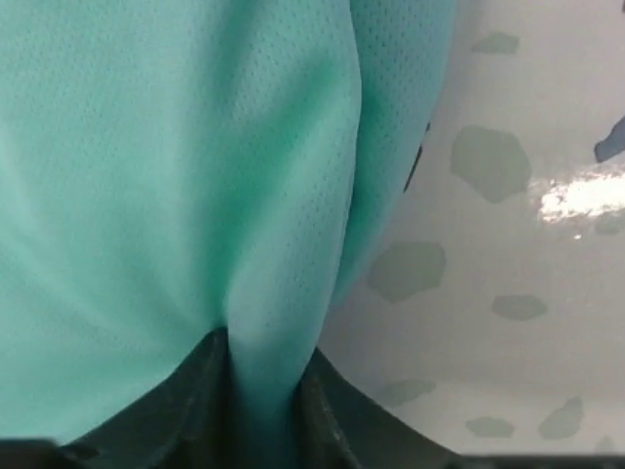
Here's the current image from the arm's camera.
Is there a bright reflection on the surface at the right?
Yes, there is.
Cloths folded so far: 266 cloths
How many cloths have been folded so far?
So far, 266 cloths have been folded.
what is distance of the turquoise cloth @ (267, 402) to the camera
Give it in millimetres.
122
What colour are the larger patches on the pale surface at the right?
Greyish green.
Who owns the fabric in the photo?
Can't tell from the photo.
